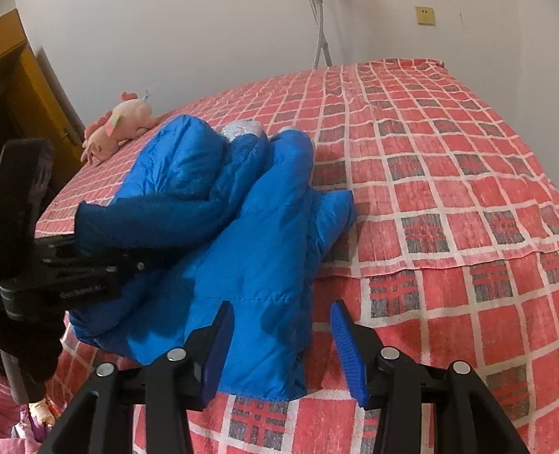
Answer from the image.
By my estimate, the spot at pixel [221, 122] is fifty-four centimetres from the camera.
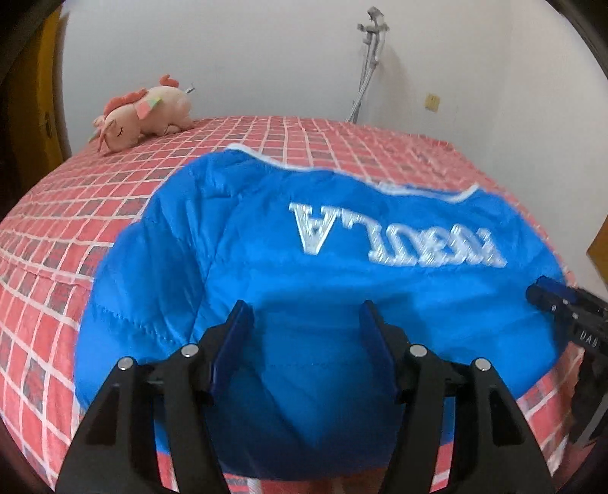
By my estimate, the spot at pixel [135, 338] is nine centimetres from the camera.
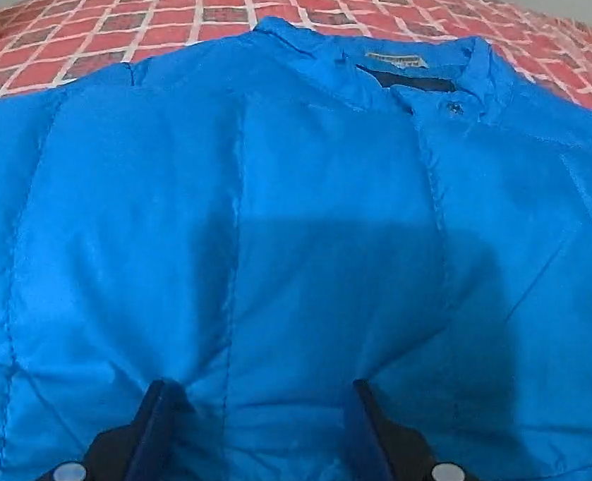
By my estimate, the spot at pixel [451, 128] is sixteen centimetres from the camera.
